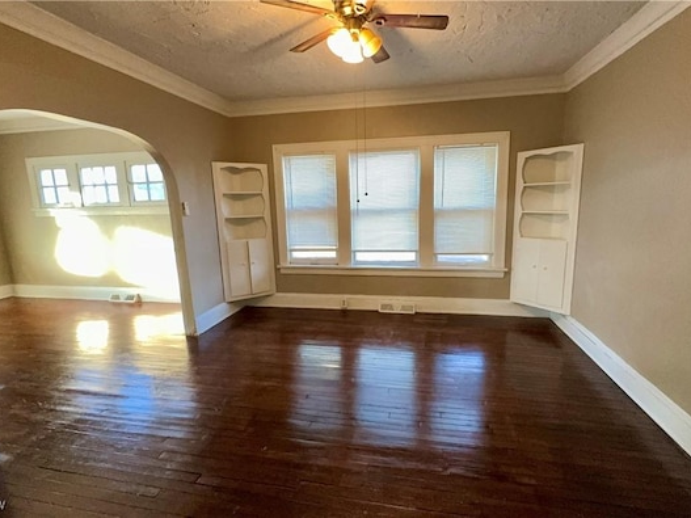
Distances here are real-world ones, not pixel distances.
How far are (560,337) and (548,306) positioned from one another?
35 cm

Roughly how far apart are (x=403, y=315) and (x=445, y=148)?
2.08 metres

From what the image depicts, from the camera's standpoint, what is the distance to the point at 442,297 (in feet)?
13.9

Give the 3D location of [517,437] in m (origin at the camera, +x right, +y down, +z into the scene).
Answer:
(1.05, 1.09, 2.01)

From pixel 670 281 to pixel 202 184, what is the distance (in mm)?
4233

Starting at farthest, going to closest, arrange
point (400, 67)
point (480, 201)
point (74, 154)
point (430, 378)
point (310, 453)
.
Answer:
point (74, 154) > point (480, 201) > point (400, 67) > point (430, 378) > point (310, 453)

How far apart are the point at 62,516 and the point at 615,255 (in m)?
3.83

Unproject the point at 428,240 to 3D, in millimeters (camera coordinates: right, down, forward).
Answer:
(1041, -229, 4145)

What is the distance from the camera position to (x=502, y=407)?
231 cm

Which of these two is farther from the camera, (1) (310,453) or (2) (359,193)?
(2) (359,193)

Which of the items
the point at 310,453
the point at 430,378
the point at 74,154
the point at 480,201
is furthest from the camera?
the point at 74,154

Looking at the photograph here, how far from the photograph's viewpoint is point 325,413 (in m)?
2.33

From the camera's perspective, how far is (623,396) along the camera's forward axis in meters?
2.37

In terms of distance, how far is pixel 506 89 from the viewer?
3.61 m

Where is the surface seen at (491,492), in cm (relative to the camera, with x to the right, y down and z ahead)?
(73, 116, 164)

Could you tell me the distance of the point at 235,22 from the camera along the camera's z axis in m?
2.36

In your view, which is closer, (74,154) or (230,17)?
(230,17)

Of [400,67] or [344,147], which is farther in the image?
[344,147]

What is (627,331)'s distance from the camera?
244 cm

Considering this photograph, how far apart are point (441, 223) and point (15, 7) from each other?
3872 millimetres

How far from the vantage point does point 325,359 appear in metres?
3.13

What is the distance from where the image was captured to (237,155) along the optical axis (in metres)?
4.49

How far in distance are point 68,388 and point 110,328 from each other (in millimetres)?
1454
